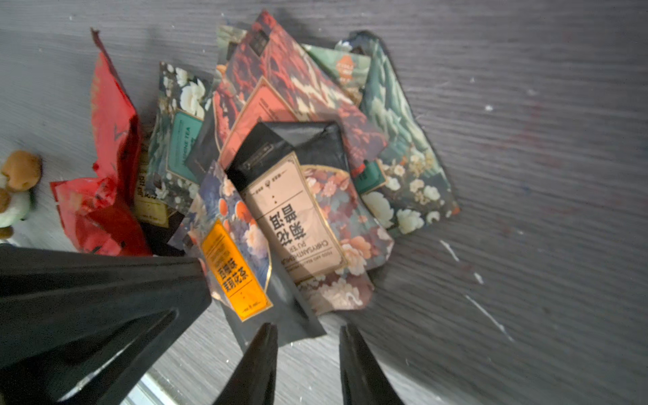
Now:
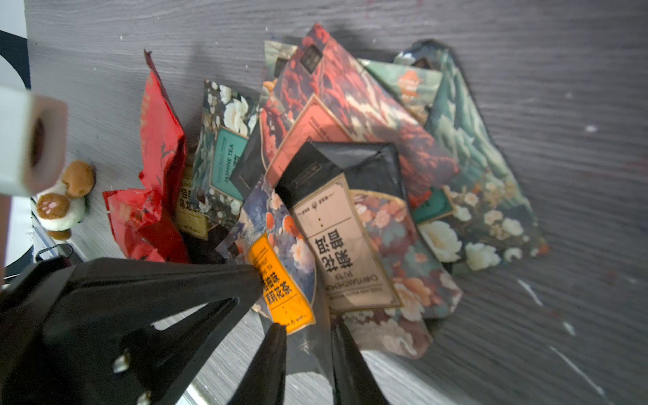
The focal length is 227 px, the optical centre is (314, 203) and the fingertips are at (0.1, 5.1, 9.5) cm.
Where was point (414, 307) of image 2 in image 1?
[359, 262]
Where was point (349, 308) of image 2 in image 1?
[304, 277]
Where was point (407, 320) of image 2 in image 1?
[353, 276]
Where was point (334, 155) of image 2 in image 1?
[285, 134]
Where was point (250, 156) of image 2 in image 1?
[205, 138]
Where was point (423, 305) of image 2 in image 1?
[365, 258]
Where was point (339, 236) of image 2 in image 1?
[292, 210]
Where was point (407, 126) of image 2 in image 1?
[343, 106]
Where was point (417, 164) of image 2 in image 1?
[352, 140]
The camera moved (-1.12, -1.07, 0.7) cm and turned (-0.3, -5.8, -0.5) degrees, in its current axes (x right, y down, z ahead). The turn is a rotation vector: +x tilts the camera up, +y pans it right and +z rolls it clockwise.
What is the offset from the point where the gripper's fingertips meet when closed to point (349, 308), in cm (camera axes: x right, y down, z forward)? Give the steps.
Same point in image 1: (304, 277)
Lens distortion: small
Corrected for the turn = (304, 277) rotated by (0.3, 5.8, 0.5) degrees = (326, 276)
Disparity in y = 276 - 308 = -32 px
Pixels from centre = 276 - 203 = 73 px
Depth = (focal length * move down - pixels from centre * move ahead) / disparity = (227 * (-1.07) - 73 * 0.7) / (-32) = (-242.89 - 51.1) / (-32) = -293.99 / (-32) = 9.2 cm
Right of the camera ~ 1.4 cm
Down from the camera ~ 3.9 cm
Offset = (right, down, depth) - fingertips = (1.4, 3.9, 9.2) - (0.1, 5.1, 9.5) = (1.3, -1.2, -0.3) cm
Between the fingers? maybe
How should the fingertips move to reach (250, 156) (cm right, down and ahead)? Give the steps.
Same point in image 1: (205, 138)
Lens distortion: small
Corrected for the turn = (205, 138) rotated by (0.3, 5.8, 0.5) degrees = (232, 139)
Disparity in x = 232 - 250 = -18 px
Pixels from centre = 232 - 314 = -82 px
Depth = (focal length * move right - pixels from centre * move ahead) / disparity = (227 * (-1.12) - (-82) * 0.7) / (-18) = (-254.24 - (-57.4)) / (-18) = -196.84 / (-18) = 10.9 cm
Right of the camera ~ -3.1 cm
Down from the camera ~ -2.1 cm
Offset = (right, down, depth) - fingertips = (-3.1, -2.1, 10.9) - (0.1, 5.1, 9.5) = (-3.2, -7.2, 1.4) cm
Between the fingers? no
